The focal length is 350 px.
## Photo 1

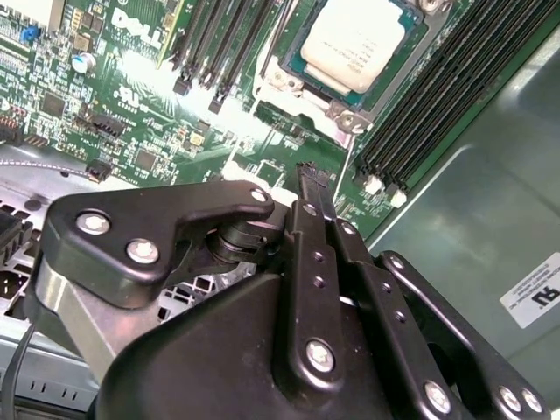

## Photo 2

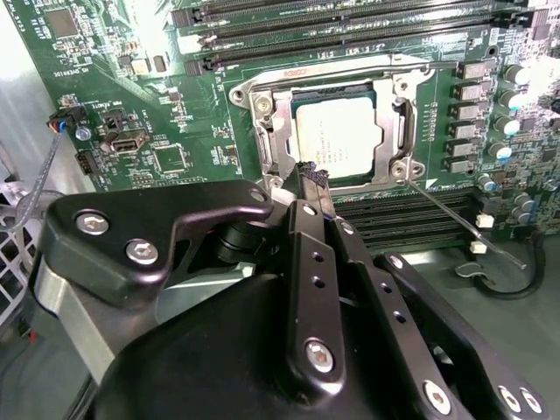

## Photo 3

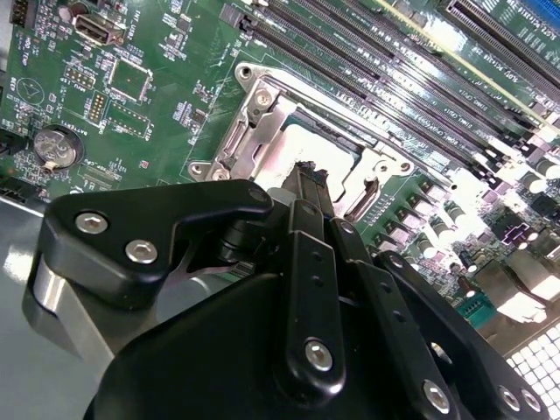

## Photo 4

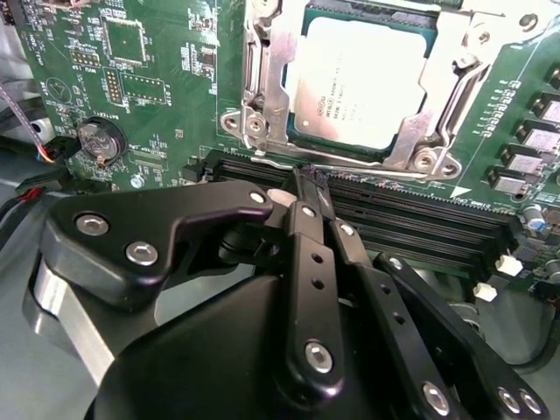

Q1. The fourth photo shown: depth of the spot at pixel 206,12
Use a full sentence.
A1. Seen from the camera, the spot at pixel 206,12 lies at a depth of 12.4 cm.

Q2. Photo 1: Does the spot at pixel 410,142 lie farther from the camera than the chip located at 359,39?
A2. yes

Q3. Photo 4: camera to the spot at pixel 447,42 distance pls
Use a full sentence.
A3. Seen from the camera, the spot at pixel 447,42 lies at a depth of 10.8 cm.

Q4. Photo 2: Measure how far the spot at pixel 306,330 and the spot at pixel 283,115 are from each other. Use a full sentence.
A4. The Euclidean distance from the spot at pixel 306,330 to the spot at pixel 283,115 measures 12.9 cm.

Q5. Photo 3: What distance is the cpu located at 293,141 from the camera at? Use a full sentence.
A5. From the lens, the cpu located at 293,141 is about 16.6 cm away.

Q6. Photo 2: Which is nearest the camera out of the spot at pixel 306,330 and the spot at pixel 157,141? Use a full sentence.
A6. The nearer to the camera, of the spot at pixel 306,330 and the spot at pixel 157,141, is the spot at pixel 306,330.

